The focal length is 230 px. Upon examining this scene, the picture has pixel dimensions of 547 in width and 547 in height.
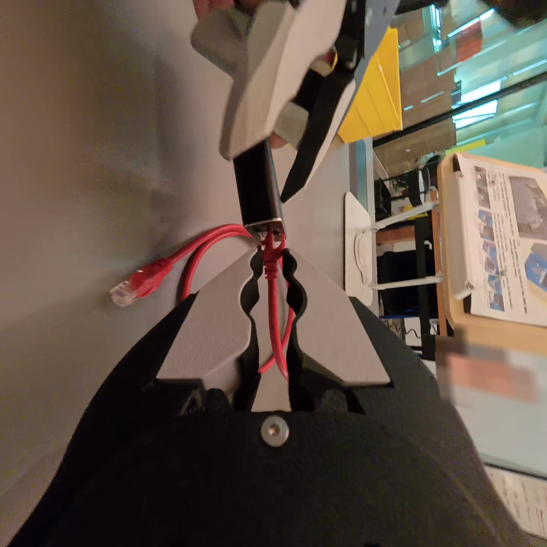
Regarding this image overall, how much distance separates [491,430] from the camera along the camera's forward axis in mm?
3291

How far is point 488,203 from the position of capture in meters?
0.39

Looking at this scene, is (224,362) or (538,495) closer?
(224,362)

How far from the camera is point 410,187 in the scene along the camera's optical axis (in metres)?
1.78

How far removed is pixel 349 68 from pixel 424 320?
1.66 meters

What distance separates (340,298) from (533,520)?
5.729ft

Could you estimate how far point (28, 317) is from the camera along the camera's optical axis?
11.4 centimetres

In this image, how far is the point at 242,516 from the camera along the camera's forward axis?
39 millimetres

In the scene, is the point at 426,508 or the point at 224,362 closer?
the point at 426,508

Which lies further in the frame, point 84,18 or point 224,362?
point 84,18

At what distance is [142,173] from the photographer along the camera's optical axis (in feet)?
0.53

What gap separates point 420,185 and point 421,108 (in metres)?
1.75

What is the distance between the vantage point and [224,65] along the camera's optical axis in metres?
0.10

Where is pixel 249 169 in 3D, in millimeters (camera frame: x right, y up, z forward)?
(-12, 55, 122)

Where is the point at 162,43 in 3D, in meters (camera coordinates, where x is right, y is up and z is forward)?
(-0.086, 0.178, 0.177)

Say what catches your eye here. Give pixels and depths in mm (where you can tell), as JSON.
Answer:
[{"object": "red ethernet cord", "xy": [271, 260]}, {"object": "spare plug", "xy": [139, 281], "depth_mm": 145}]

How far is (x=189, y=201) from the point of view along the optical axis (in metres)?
0.19
